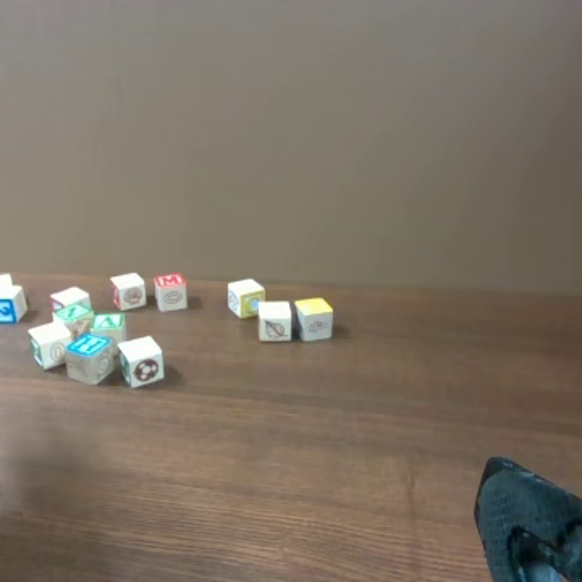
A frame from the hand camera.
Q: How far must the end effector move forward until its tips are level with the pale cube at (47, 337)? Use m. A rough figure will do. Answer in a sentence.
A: The forward offset of the pale cube at (47, 337) from the gripper's fingertips along the approach axis is 0.34 m.
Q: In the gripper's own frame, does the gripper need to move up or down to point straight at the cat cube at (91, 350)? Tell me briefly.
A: It's down in the gripper's frame.
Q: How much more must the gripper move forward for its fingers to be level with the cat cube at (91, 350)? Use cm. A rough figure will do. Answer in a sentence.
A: Ignoring sideways offset, the cat cube at (91, 350) is ahead of the fingertips along the gripper's pointing direction by 31 cm.
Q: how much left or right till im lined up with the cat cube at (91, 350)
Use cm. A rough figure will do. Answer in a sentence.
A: The left-right offset of the cat cube at (91, 350) with respect to the end effector is 12 cm left.
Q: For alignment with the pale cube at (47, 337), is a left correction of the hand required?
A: Yes
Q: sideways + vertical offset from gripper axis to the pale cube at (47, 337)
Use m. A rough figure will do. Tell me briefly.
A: Move the gripper 0.16 m left and 0.16 m down.
